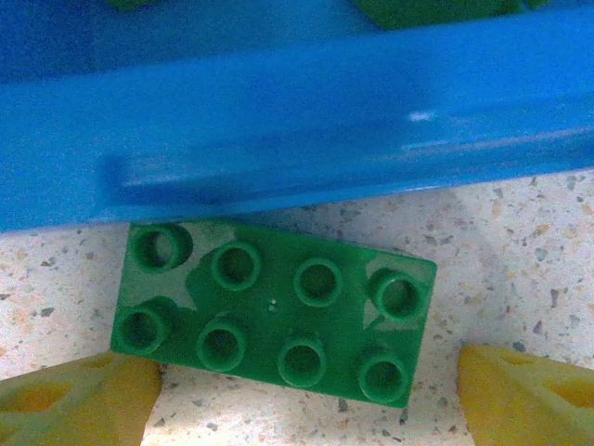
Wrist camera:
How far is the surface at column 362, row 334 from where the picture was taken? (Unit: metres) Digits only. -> 0.076
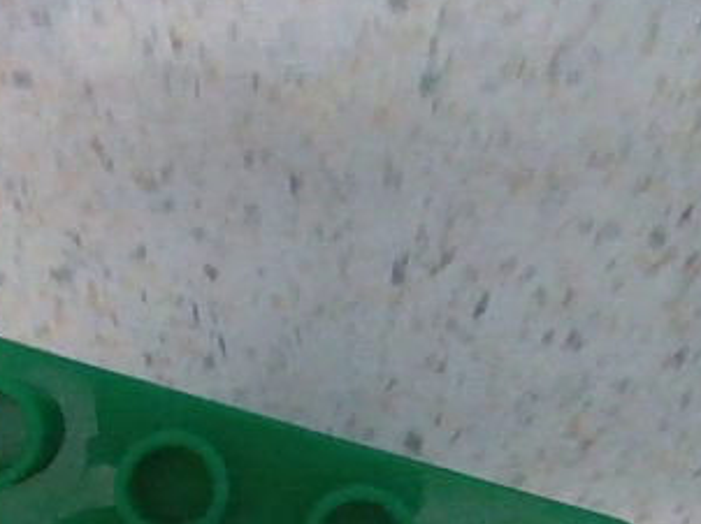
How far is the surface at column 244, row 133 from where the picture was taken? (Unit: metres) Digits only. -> 0.173
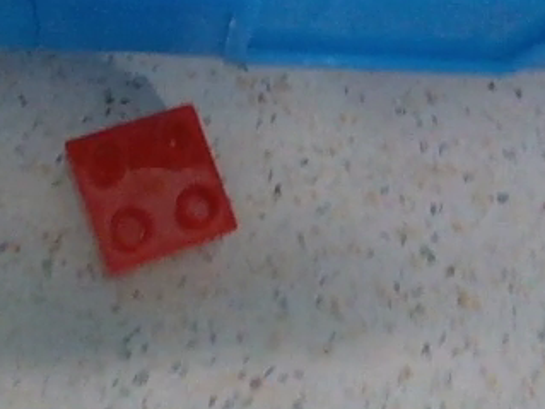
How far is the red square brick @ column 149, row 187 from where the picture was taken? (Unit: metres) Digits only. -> 0.150
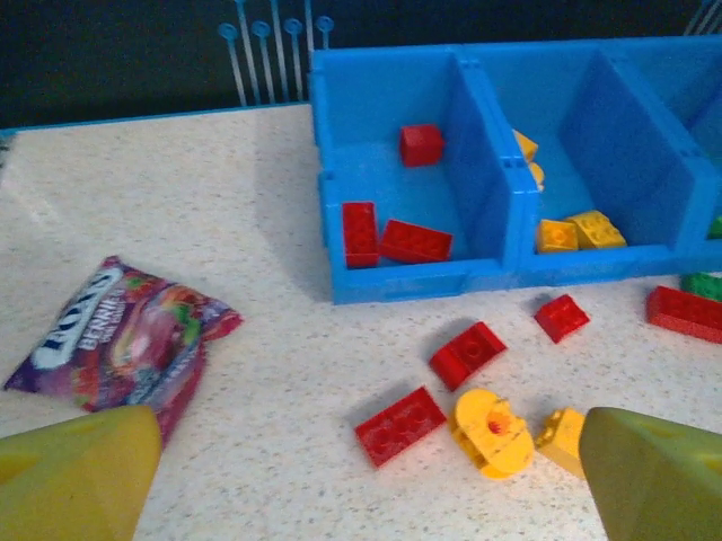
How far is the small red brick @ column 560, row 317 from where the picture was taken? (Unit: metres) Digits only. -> 0.381
